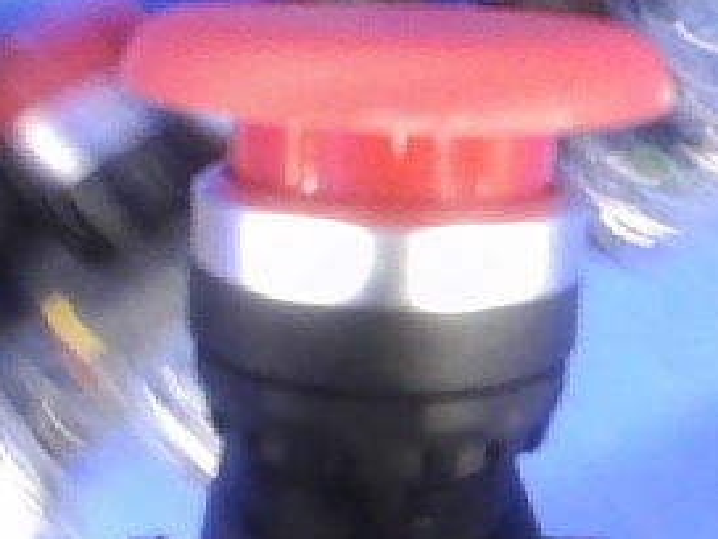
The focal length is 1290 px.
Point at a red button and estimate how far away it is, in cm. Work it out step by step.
Position in the image: (389, 107)
Opposite edges: (156, 101), (663, 113)
Size in the image = sqrt((663 - 156)**2 + (113 - 101)**2) = 507 px
True size ~ 3.4 cm
Depth = focal length * true size / size in the image = 1290 * 3.4 / 507 = 8.7 cm
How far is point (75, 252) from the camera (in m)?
0.21
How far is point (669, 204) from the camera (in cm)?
25.2
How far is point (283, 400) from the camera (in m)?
0.09
